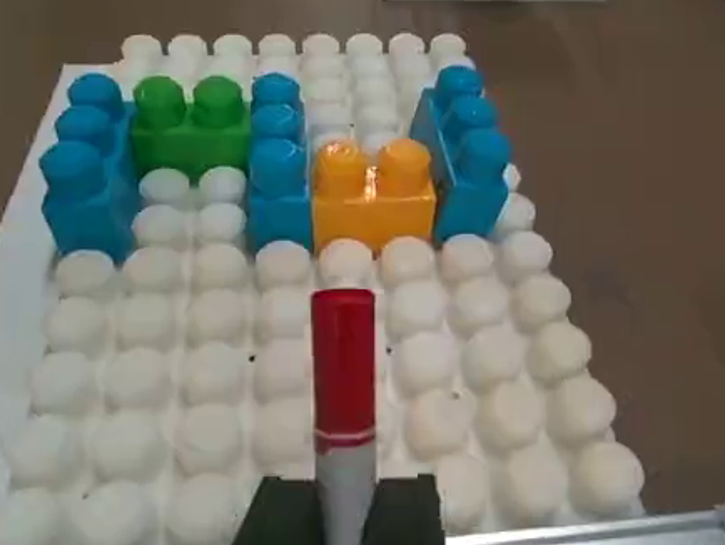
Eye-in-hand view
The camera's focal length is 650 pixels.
camera to point (x=640, y=119) distance pls
Reply in plain English.
=> Approximately 49.7 cm.
Do you think point (x=512, y=112) or point (x=567, y=504) is closer to the camera? Reply in plain English.
=> The closer one is point (x=567, y=504).
Give me the range from the camera to point (x=354, y=361). Reply in plain English.
=> 12.3 cm.
Find the distance between point (x=491, y=423) and the camera. Reply in plain English.
=> About 26.2 cm.
So how far away from us is point (x=268, y=186) in this picture? Reply in plain English.
=> I'd estimate 31.7 cm.
Could you estimate how far point (x=248, y=320) is from the camera? Reply in plain English.
=> It's roughly 30.3 cm from the lens.
